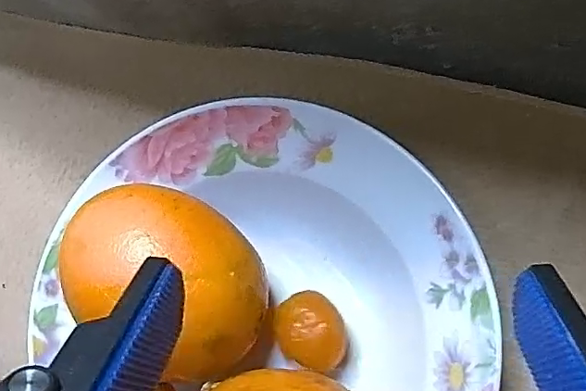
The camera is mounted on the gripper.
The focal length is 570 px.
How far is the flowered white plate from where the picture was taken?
Approx. 20.2cm
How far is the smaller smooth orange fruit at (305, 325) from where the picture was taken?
Approx. 18.1cm
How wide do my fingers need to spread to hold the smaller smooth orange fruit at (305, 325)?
Approx. 2.3cm
